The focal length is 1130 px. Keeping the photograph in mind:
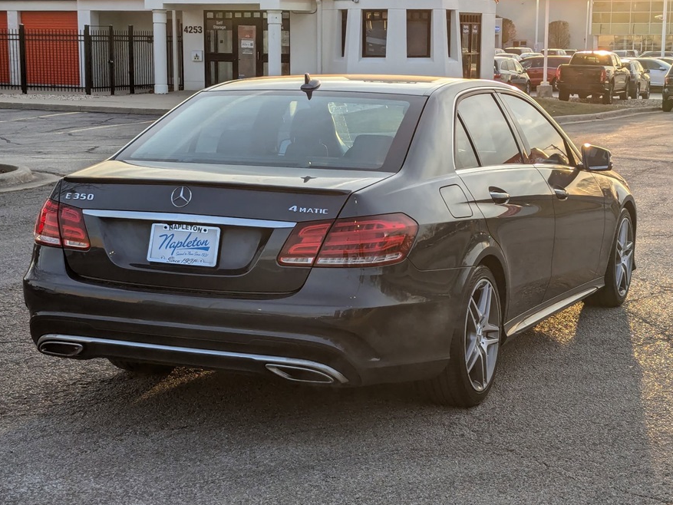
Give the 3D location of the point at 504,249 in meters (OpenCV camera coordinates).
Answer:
(0.82, -0.01, 5.49)

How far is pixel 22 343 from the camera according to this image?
6.35m

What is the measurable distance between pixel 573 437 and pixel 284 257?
152cm

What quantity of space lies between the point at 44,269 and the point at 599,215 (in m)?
3.49

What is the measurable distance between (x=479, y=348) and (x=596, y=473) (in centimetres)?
101

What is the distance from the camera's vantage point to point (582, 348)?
21.5 feet

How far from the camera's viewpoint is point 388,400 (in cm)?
542

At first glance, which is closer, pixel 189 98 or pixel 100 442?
pixel 100 442

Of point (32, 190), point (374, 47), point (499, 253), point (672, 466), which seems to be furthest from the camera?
point (374, 47)

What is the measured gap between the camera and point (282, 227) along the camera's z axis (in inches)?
179

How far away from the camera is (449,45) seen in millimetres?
41014

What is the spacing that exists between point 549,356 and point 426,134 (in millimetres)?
1792

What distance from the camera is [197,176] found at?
4.82m

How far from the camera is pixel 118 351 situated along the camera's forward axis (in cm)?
478

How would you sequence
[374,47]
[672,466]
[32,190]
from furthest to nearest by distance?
[374,47] > [32,190] > [672,466]

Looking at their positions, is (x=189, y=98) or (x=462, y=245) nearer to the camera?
(x=462, y=245)

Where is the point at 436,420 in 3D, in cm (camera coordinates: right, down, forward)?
(45, 76, 515)

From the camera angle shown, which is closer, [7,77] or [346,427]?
[346,427]

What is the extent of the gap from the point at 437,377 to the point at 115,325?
4.78 feet

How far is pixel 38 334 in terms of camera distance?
4.96 m

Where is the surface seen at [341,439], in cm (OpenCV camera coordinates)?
(2, 80, 487)

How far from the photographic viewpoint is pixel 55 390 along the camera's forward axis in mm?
5520

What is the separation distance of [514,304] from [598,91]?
1387 inches
